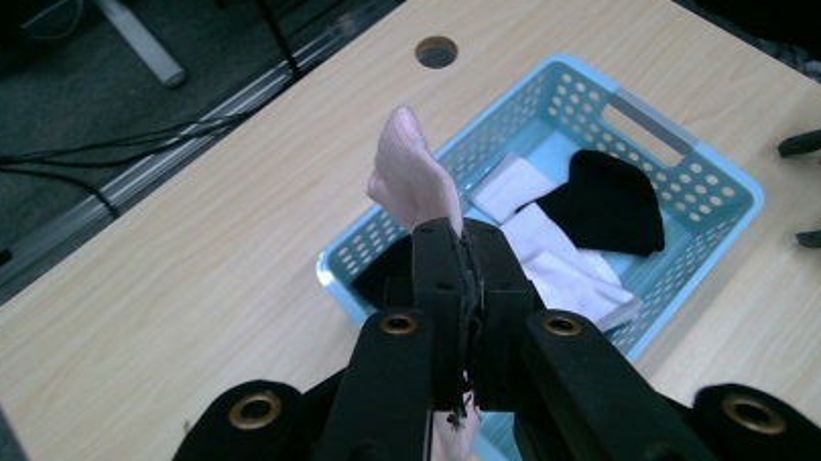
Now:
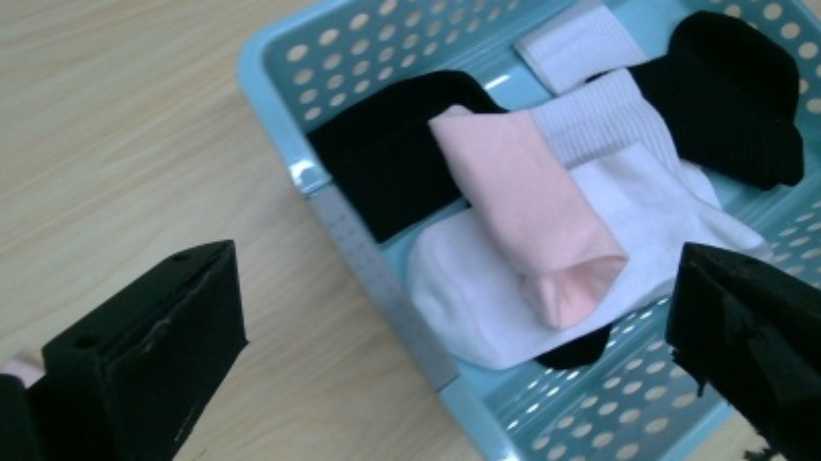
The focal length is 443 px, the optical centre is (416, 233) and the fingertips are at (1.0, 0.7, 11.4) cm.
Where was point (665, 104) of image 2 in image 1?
[566, 217]
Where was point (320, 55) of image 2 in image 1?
[354, 247]
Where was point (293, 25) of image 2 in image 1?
[339, 242]
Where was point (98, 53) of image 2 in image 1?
[228, 256]
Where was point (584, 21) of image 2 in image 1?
[508, 172]
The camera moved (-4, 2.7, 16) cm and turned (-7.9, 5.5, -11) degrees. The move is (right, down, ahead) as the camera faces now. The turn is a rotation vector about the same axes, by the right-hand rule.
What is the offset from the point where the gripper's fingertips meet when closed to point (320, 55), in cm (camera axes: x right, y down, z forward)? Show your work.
Same point in image 1: (354, 247)
Lens distortion: small
Without the rotation = (354, 247) rotated by (7.9, -5.5, 11) degrees = (314, 169)
Disparity in y = 169 - 55 = 114 px
Pixels from centre = 169 - 233 = -64 px
Depth = (focal length × move down - pixels from centre × move ahead) / disparity = (443 × 2.7 - (-64) × 16) / 114 = (1196.1 - (-1024)) / 114 = 2220.1 / 114 = 19.5 cm
Right of the camera = (x - centre x) × depth / focal length = (320 - 416) × 19.5 / 443 = -4.2 cm
Down from the camera = (y - centre y) × depth / focal length = (55 - 233) × 19.5 / 443 = -7.8 cm
Offset = (right, down, depth) - fingertips = (-4.2, -7.8, 19.5) - (1.0, 0.7, 11.4) = (-5.2, -8.5, 8.1) cm
Would closing now pinch that exact spot? no
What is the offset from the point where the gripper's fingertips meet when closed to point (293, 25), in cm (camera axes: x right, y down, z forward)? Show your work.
Same point in image 1: (339, 242)
Lens distortion: small
Without the rotation = (339, 242) rotated by (7.9, -5.5, 11) degrees = (299, 161)
Disparity in y = 161 - 25 = 136 px
Pixels from centre = 161 - 233 = -72 px
Depth = (focal length × move down - pixels from centre × move ahead) / disparity = (443 × 2.7 - (-72) × 16) / 136 = (1196.1 - (-1152)) / 136 = 2348.1 / 136 = 17.3 cm
Right of the camera = (x - centre x) × depth / focal length = (293 - 416) × 17.3 / 443 = -4.8 cm
Down from the camera = (y - centre y) × depth / focal length = (25 - 233) × 17.3 / 443 = -8.1 cm
Offset = (right, down, depth) - fingertips = (-4.8, -8.1, 17.3) - (1.0, 0.7, 11.4) = (-5.8, -8.8, 5.9) cm
Would closing now pinch that exact spot? no
